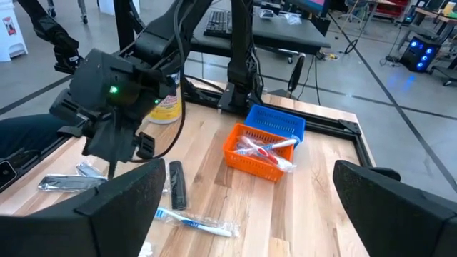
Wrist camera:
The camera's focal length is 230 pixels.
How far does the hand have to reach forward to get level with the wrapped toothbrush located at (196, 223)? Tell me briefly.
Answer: Roughly 242 mm.
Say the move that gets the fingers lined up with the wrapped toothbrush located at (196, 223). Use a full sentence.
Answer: Move 69 mm to the left and 255 mm down to align with the wrapped toothbrush located at (196, 223).
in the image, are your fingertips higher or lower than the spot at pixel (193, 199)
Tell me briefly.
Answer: In the image, the fingertips appear higher than the spot at pixel (193, 199).
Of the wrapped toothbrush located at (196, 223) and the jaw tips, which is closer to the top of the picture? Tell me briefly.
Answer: The jaw tips are closer to the top edge than the wrapped toothbrush located at (196, 223).
